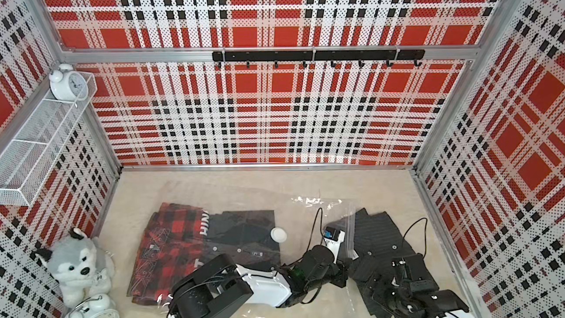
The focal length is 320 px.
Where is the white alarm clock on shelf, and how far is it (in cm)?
(66, 83), 81.0 cm
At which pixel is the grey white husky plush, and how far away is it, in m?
(82, 269), 0.784 m
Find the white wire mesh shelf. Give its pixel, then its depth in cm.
(15, 178), 69.3 cm
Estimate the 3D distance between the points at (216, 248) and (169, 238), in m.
0.156
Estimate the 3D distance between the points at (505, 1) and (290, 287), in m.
0.901
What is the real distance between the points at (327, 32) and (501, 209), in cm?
68.0
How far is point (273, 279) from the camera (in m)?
0.661
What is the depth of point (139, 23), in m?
0.864
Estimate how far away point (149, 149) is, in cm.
122.4
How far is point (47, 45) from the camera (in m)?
0.874
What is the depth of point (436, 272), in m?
0.953
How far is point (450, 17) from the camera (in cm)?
86.2
